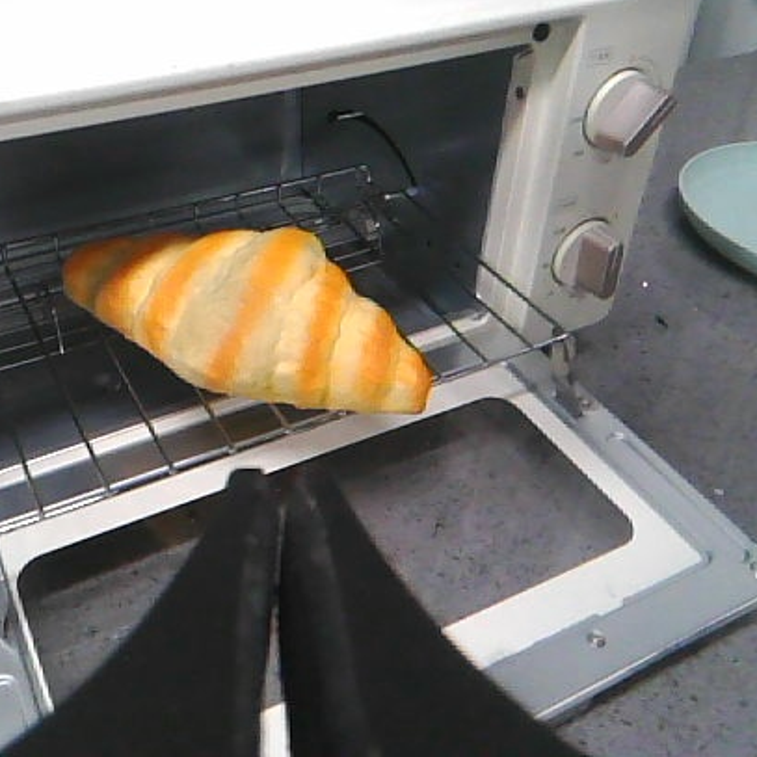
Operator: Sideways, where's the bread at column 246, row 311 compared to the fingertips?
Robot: Left: 1.0 centimeters
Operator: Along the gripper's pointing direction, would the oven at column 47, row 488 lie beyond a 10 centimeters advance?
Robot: Yes
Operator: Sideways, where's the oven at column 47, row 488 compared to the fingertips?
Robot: Left: 8.8 centimeters
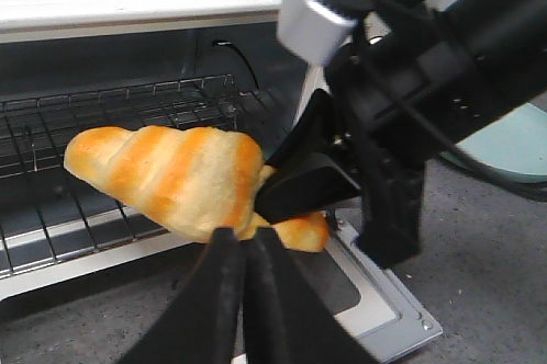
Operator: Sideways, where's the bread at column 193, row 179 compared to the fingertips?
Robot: Left: 2.5 centimeters
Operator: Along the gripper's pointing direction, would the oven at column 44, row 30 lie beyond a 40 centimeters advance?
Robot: No
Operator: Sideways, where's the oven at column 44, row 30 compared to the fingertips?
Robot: Left: 10.0 centimeters
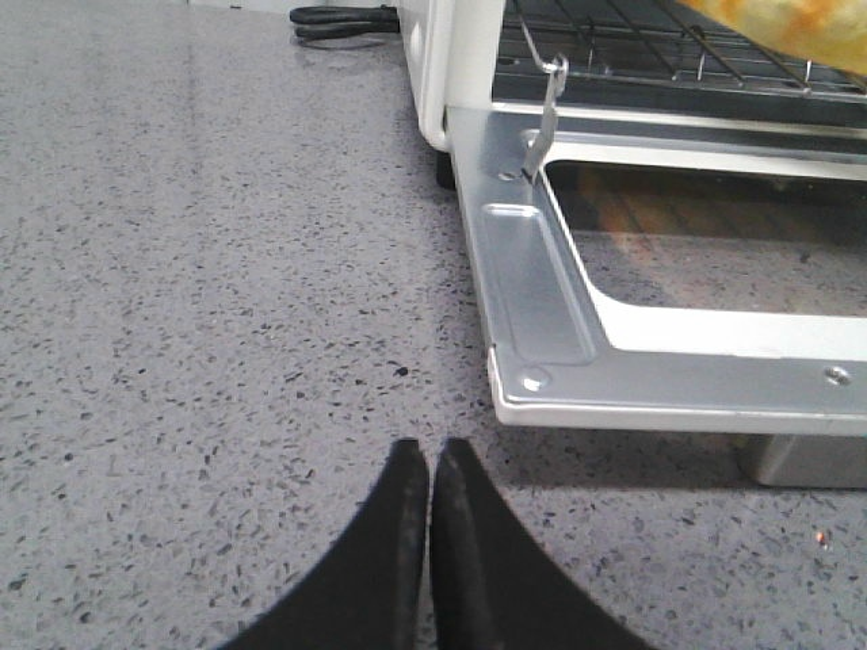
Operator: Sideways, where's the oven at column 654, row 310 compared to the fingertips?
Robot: Right: 6.1 centimeters
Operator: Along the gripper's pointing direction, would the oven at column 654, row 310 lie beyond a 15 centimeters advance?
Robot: No
